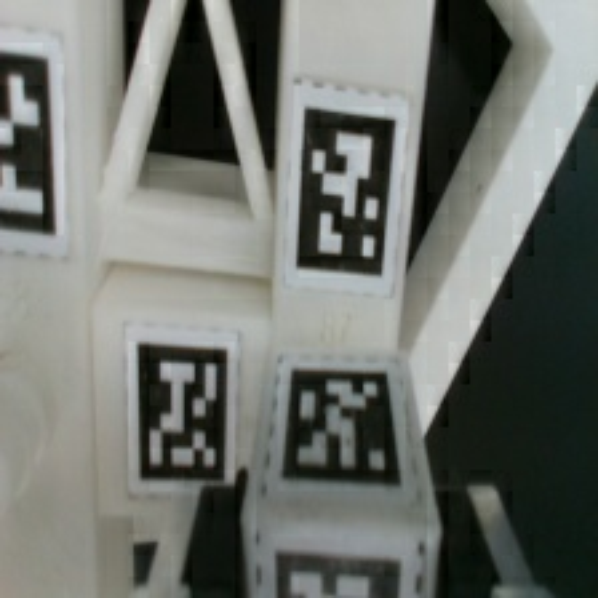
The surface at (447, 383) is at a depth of 0.175 meters.
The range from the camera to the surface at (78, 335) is 0.103 meters.
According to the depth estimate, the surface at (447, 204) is 0.184 meters from the camera.
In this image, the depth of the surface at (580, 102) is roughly 0.158 meters.
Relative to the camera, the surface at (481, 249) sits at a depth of 0.166 meters.
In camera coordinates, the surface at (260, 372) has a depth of 0.105 meters.
